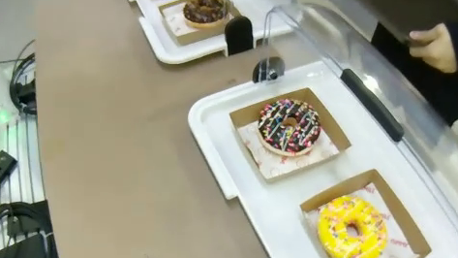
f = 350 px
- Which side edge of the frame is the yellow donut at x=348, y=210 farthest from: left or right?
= left
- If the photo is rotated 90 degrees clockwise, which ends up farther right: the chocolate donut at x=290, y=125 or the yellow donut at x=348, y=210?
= the chocolate donut
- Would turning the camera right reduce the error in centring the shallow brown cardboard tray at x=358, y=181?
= yes
